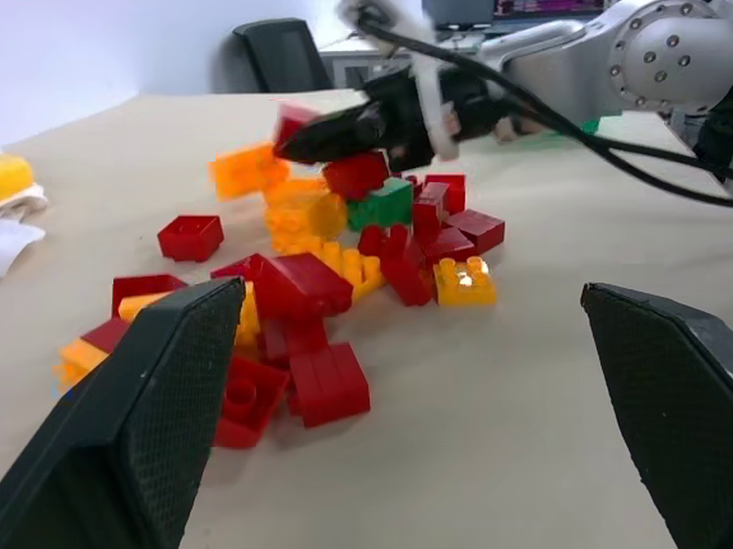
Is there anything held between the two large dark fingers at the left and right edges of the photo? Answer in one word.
No
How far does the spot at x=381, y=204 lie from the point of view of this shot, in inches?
about 13.3 inches
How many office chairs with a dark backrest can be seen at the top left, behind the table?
Just one
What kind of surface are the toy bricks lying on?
They are lying on a pale, plain tabletop.
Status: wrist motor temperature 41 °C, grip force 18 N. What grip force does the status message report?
18 N
